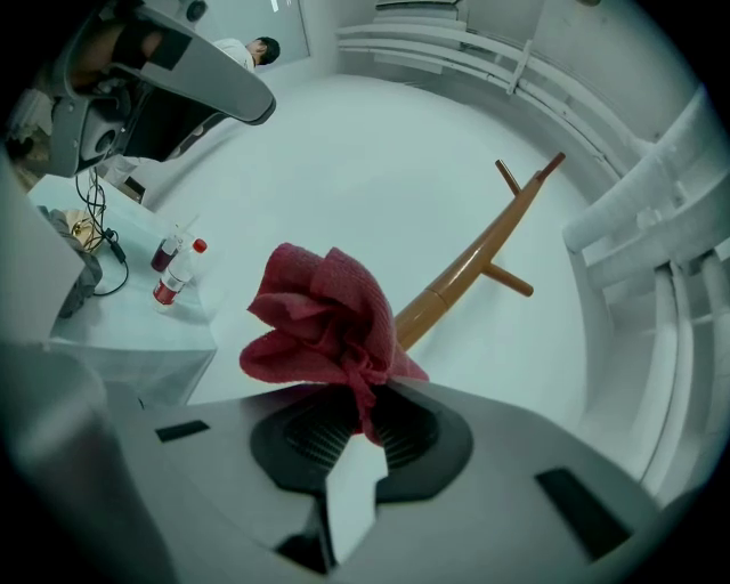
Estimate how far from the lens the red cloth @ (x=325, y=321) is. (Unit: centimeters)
9.4 centimeters

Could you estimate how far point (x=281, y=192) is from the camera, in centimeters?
51.4 centimeters

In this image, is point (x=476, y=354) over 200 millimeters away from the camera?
yes

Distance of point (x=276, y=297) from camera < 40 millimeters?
no

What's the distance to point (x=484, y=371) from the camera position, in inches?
13.8 inches

